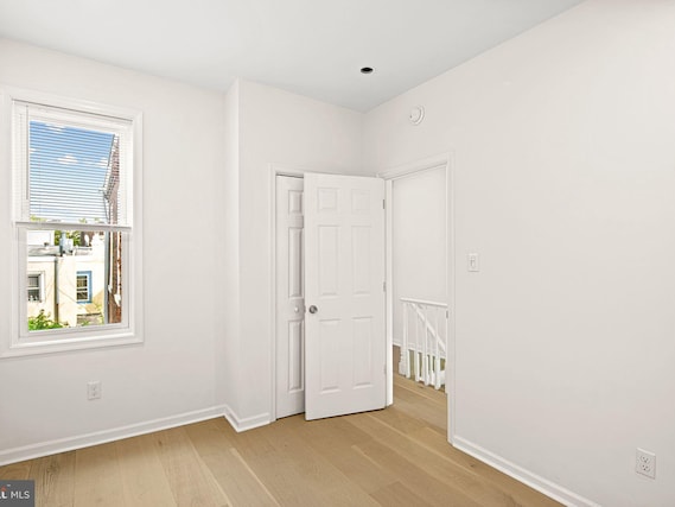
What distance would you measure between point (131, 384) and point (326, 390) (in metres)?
1.48

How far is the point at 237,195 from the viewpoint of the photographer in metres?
3.05

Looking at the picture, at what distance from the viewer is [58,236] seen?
2.74 metres

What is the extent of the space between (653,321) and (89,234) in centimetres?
343

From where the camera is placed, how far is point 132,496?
2.18 m

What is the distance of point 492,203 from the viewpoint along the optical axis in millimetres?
2565

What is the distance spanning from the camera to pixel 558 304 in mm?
2222

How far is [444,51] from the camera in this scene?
2.63 metres

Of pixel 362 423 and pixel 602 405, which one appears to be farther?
pixel 362 423

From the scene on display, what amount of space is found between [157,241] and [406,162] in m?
2.05

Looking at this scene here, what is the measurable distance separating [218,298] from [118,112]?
62.0 inches

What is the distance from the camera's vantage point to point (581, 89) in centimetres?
211

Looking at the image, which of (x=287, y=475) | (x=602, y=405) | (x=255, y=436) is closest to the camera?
(x=602, y=405)

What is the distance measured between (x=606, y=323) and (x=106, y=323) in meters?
3.20

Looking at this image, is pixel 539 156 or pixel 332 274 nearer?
pixel 539 156

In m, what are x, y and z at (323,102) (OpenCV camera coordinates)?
(-0.13, -1.32, 3.49)

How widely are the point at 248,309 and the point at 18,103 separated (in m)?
2.03

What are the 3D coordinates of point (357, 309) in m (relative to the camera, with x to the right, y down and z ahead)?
(0.17, 0.48, 3.40)

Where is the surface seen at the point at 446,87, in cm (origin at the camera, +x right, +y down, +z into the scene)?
(79, -120, 289)

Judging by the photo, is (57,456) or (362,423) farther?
(362,423)

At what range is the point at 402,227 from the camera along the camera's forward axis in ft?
19.7

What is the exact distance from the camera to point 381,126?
11.6ft

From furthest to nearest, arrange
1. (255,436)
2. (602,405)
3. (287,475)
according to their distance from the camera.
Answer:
(255,436) → (287,475) → (602,405)
